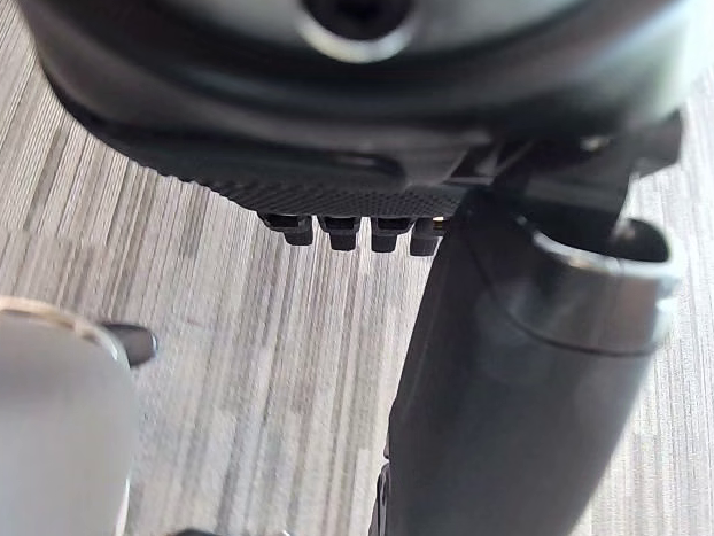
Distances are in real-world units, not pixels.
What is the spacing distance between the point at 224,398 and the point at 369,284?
0.306 metres

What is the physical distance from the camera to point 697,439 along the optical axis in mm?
771

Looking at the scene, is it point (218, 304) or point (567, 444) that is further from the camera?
point (218, 304)

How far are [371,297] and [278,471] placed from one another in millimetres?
324

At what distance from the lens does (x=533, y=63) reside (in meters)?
0.044

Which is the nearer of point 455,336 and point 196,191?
point 455,336

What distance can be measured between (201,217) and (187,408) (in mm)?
306

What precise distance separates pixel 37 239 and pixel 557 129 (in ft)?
2.312

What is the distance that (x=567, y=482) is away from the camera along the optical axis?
5.3 cm

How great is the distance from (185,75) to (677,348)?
44.61 inches

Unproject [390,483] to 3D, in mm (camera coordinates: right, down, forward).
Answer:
(8, 52, 79)

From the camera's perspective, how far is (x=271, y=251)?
0.604m

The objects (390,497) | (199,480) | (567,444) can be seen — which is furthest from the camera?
(199,480)

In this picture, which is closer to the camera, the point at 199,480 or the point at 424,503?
the point at 424,503

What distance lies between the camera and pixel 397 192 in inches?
2.49

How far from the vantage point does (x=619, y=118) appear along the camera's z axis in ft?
0.159

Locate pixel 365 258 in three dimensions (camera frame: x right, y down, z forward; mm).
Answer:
(17, -16, 642)

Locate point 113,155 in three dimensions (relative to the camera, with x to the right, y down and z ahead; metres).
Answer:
(-0.394, -0.181, 0.584)

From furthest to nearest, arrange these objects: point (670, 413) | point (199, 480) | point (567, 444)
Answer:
point (670, 413) > point (199, 480) > point (567, 444)

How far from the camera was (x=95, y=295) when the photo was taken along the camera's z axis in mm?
537

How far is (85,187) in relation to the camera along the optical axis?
0.566 meters

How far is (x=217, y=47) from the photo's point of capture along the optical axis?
0.046m

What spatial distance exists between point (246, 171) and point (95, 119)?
0.074 ft
